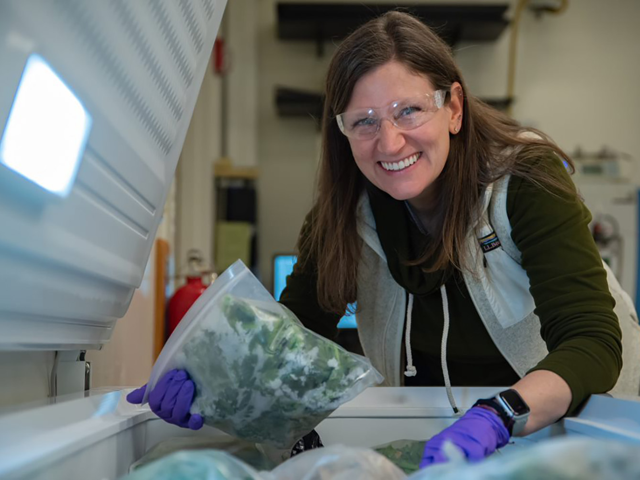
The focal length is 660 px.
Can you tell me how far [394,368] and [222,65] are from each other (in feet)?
10.2

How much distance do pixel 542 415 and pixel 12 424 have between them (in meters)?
0.64

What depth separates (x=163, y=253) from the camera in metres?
2.09

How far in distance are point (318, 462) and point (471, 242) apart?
26.4 inches

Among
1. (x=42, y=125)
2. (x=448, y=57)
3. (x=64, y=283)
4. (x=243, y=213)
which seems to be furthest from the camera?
(x=243, y=213)

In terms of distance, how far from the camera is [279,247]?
455 cm

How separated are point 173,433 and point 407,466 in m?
0.36

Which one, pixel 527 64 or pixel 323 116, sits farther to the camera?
pixel 527 64

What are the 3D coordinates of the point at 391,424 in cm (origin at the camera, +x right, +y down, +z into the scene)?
(11, 29, 104)

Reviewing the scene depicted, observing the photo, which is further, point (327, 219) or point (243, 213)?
point (243, 213)

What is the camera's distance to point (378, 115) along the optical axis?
117 centimetres

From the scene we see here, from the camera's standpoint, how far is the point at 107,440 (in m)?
0.77

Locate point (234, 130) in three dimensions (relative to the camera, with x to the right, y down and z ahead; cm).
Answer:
(-57, -73, 440)

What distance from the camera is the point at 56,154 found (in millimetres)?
625

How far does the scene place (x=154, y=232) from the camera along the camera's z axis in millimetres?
1045

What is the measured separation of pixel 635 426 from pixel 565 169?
1.71ft

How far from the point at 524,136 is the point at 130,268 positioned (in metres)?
0.80

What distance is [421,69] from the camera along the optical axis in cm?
122

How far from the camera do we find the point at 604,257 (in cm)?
404

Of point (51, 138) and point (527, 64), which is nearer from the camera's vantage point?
point (51, 138)

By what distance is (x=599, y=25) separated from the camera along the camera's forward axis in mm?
4784

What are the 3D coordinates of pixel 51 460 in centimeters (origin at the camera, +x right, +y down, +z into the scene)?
(-24, 20, 59)

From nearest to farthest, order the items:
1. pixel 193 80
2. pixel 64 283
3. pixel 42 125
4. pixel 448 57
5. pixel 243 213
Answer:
pixel 42 125 < pixel 64 283 < pixel 193 80 < pixel 448 57 < pixel 243 213
